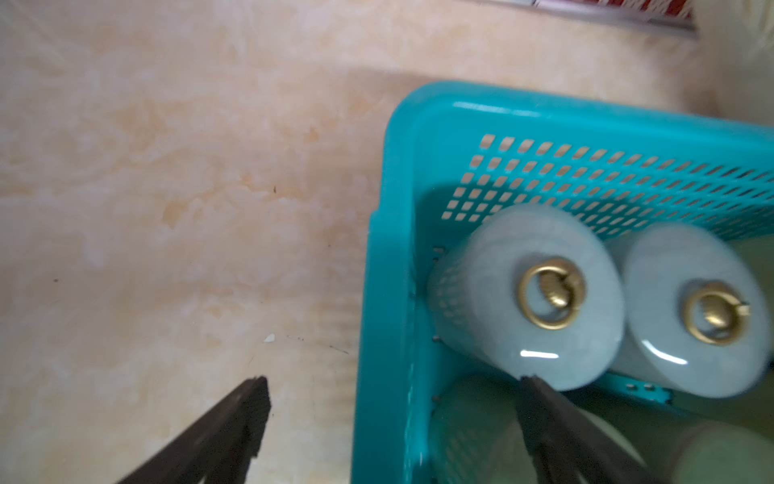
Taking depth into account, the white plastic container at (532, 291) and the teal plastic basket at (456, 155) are eight centimetres apart.
